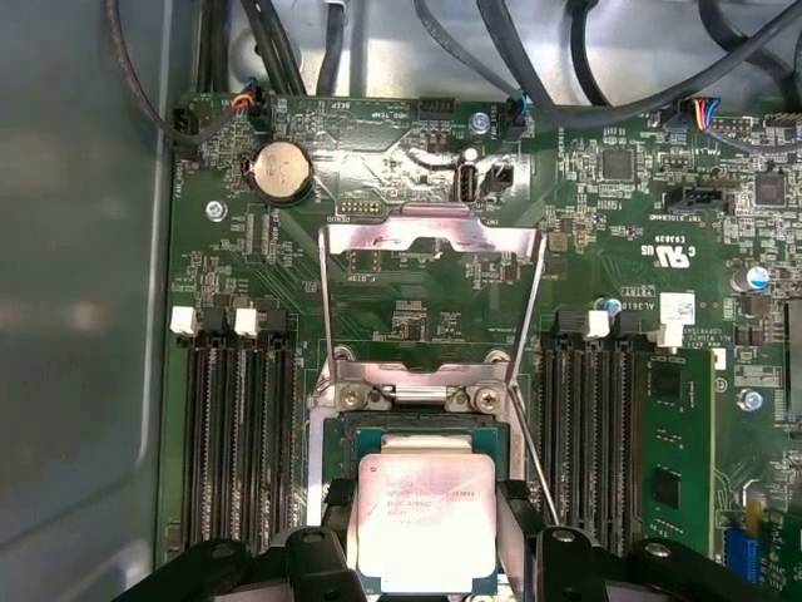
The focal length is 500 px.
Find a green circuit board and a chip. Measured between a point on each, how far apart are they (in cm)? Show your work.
Green circuit board: at (424, 306), depth ≈ 17.8 cm
Chip: at (617, 159), depth ≈ 18.3 cm
Difference in the image plane ≈ 9.0 cm
Depth difference = 18.3 - 17.8 = 0.5 cm
Distance = √(difference in the image plane² + depth difference²) = √(9.0² + 0.5²) = 9.0 cm
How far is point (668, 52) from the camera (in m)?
0.200
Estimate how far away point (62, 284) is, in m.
0.124
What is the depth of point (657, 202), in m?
0.183
